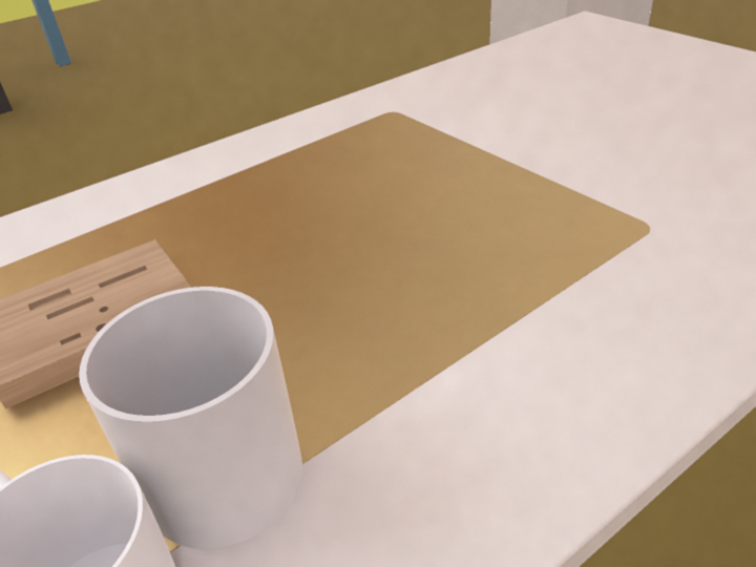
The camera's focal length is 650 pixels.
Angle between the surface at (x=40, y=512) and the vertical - 1 degree
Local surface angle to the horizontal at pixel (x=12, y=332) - 0 degrees
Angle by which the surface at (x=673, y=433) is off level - 0 degrees
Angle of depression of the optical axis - 38 degrees
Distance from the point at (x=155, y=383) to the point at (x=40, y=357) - 14.0 cm
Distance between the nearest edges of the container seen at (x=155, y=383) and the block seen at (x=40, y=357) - 10.5 cm
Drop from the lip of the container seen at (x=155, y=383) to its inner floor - 11.4 cm
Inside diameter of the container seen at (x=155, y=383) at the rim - 9.6 cm
